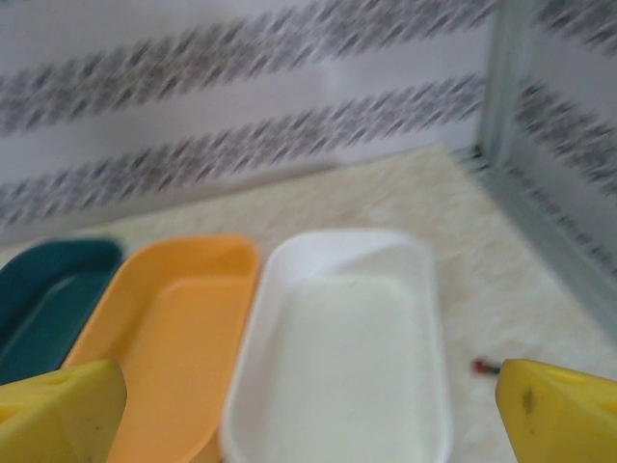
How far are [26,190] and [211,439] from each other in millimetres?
483

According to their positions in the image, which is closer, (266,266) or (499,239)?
(266,266)

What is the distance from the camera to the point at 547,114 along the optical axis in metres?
0.48

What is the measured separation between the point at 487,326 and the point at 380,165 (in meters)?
0.30

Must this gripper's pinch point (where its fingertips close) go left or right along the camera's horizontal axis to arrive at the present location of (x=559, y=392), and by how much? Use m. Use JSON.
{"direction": "right", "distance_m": 0.048}

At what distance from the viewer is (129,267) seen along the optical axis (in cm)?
42.8

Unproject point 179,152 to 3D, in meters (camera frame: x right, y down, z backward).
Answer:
(-0.186, -0.120, -0.547)

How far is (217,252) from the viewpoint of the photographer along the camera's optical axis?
0.44 metres

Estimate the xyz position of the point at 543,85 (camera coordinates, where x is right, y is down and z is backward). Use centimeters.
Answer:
(29.6, -19.0, -47.4)

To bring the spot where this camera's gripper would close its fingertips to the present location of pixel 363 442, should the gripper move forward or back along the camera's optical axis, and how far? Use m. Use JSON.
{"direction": "forward", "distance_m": 0.218}

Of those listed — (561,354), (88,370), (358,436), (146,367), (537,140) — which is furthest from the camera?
(537,140)

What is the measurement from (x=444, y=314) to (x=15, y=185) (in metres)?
0.60

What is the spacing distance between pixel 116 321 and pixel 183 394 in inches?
4.31

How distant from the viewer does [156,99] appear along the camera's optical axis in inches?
19.44

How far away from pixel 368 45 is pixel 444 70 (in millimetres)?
121

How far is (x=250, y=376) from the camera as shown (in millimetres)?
324

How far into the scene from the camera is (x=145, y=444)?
34.0cm

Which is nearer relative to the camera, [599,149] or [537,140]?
[599,149]

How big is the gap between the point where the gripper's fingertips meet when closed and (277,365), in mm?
294

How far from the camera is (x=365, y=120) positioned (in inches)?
22.10

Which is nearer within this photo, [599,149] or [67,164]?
[599,149]

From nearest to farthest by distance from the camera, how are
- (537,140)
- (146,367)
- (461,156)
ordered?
(146,367), (537,140), (461,156)

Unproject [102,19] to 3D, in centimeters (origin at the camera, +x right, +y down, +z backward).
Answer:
(-23.4, -24.5, -42.7)

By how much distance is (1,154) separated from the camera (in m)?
0.51

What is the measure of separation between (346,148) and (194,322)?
0.34 meters

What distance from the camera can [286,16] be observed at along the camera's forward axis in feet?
1.49

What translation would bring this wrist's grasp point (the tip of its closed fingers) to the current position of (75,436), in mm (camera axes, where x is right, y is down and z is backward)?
(-47, 5, 18)
